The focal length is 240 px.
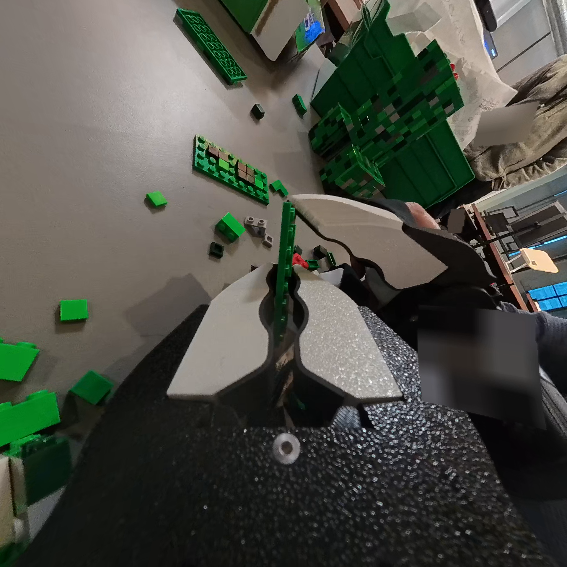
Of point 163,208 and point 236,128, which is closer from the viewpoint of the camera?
point 163,208

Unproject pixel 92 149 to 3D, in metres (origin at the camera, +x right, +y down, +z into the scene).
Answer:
(-0.097, -0.068, 0.121)

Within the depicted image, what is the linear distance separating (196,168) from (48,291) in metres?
0.112

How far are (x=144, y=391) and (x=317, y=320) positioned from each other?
57 millimetres

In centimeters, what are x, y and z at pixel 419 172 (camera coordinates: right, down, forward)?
(23.4, -19.1, 40.8)

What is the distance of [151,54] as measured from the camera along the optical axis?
0.566 feet

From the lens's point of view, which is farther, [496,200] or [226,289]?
[496,200]

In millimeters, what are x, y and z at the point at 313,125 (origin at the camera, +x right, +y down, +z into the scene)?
(42, -226, 340)

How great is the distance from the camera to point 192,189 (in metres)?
0.156

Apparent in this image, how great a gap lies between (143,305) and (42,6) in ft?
0.571

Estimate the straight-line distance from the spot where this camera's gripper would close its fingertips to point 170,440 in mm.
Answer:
105

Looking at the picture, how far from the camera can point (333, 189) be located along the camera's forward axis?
0.289 meters

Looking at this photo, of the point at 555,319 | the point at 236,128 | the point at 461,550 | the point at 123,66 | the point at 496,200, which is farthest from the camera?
the point at 496,200

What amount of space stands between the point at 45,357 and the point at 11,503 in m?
0.040

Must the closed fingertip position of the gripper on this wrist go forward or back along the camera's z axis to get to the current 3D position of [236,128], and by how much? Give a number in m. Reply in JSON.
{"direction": "forward", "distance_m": 0.069}

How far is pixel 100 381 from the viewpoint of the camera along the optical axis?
0.284ft

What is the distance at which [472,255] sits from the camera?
124 millimetres

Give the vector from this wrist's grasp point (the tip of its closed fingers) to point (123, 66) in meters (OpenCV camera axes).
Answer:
(-0.103, -0.130, 0.009)

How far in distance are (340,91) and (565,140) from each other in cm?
187.1

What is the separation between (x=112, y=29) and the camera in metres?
0.156

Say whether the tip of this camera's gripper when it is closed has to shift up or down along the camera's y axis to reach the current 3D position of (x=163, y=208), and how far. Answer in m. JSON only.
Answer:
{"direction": "up", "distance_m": 0.034}

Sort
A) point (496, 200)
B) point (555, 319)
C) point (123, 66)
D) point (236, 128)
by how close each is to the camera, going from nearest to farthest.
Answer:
point (123, 66) < point (236, 128) < point (555, 319) < point (496, 200)

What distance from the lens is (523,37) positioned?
13.982 feet

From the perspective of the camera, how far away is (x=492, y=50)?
14.000 ft

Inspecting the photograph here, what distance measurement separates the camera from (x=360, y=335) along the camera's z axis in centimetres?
8.2

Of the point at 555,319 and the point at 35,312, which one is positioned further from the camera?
the point at 555,319
